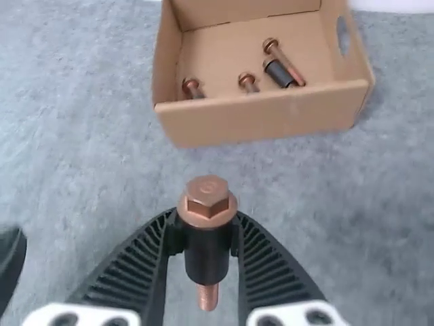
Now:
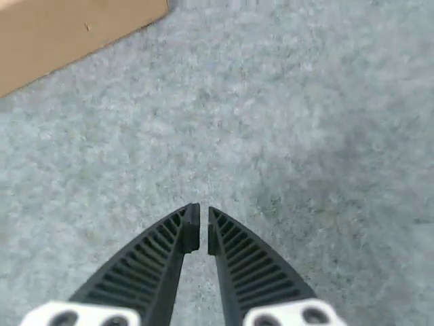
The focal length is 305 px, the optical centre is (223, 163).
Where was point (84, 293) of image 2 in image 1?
on the gripper
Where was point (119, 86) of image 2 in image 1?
[290, 176]
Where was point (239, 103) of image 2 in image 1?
[391, 235]
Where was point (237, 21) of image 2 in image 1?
[409, 157]
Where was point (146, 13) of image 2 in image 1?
[332, 125]
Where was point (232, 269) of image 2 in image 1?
on the gripper
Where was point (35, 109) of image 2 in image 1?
[220, 168]
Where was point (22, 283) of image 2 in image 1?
[177, 307]
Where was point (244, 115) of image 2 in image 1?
[394, 247]
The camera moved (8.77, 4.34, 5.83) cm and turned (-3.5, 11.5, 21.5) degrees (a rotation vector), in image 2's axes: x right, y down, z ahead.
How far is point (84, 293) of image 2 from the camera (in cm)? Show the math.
Match in image 1: it moves with the camera, so can't triangulate
Depth ≈ 8.0 cm
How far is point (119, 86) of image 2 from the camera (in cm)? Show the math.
Match in image 1: (290, 176)
Lens distortion: small
Corrected for the turn = (290, 176) rotated by (3.5, -11.5, -21.5) degrees = (226, 144)
Parallax in x = 226 − 119 = 107 px
Pixels from centre = 226 − 223 = 3 px
Depth = (focal length × move right − pixels from centre × move ahead) / parallax = (305 × 8.77 − 3 × 5.83) / 107 = (2674.85 − 17.49) / 107 = 2657.36 / 107 = 24.8 cm
